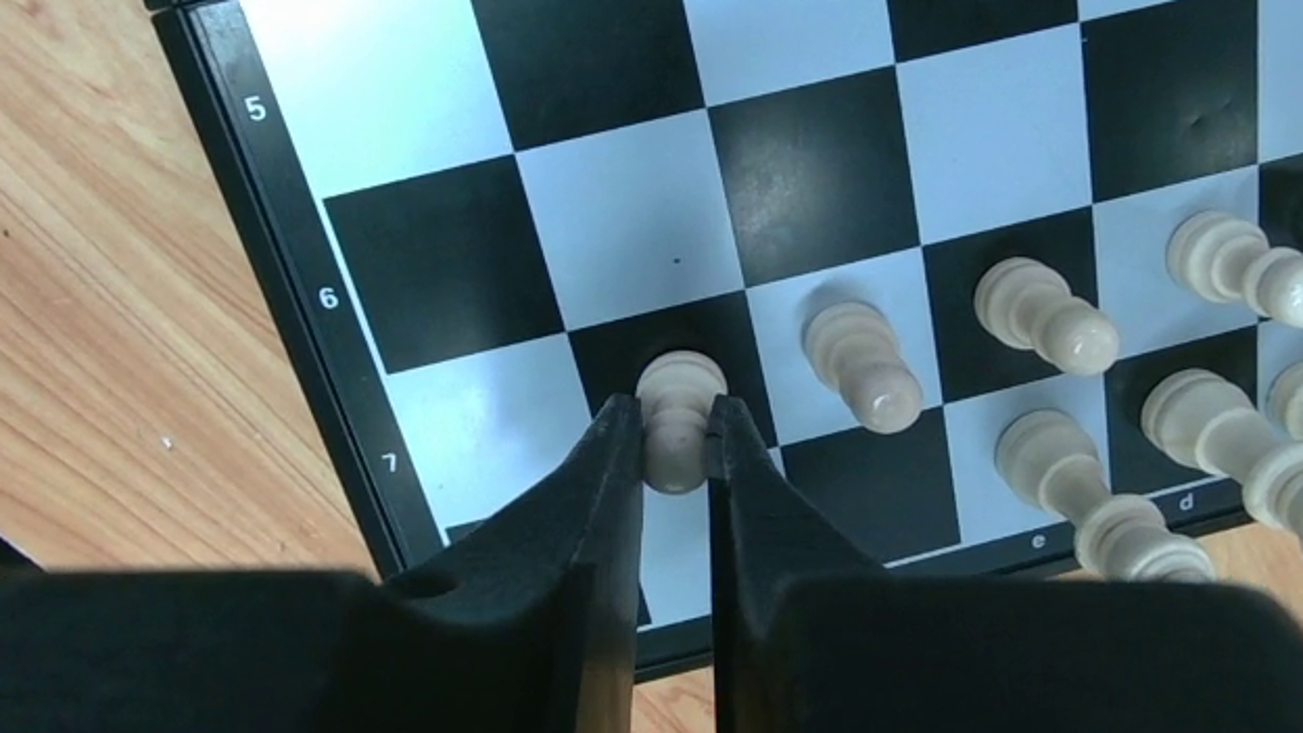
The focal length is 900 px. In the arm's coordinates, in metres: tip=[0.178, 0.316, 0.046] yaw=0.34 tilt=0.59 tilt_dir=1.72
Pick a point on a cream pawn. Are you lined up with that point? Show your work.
Cream pawn: at (679, 397)
Where the gripper would land: (675, 393)
Offset right in the image ≈ 0.000 m
Offset up in the image ≈ 0.004 m
Image right, in the arm's axes = (cos(yaw), sin(yaw)) = (cos(0.34), sin(0.34)) = (0.943, 0.333)
Image up, in the arm's axes = (-sin(yaw), cos(yaw)) = (-0.333, 0.943)
Move = offset right * image right + offset up * image up = 0.000 * (0.943, 0.333) + 0.004 * (-0.333, 0.943) = (-0.001, 0.004) m
New position = tip + move = (0.178, 0.316) + (-0.001, 0.004) = (0.177, 0.320) m
Length of the move = sqrt((-0.001)^2 + 0.004^2) = 0.004 m
Lined up (within 0.02 m)? 0.004 < 0.02, so yes
